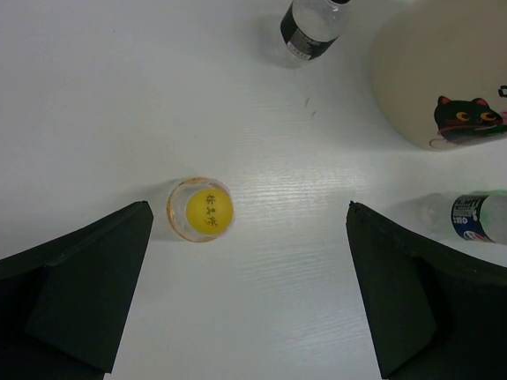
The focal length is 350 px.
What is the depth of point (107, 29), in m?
0.37
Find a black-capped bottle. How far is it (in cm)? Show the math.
Location: (316, 18)
Edge pixels: (293, 0), (344, 28)
Size in pixels = sqrt((344 - 293)**2 + (28 - 0)**2) = 58 px
True size ~ 5.8 cm
Depth = focal length * true size / size in pixels = 350 * 5.8 / 58 = 35.0 cm
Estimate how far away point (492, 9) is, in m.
0.29
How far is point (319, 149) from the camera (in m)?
0.42
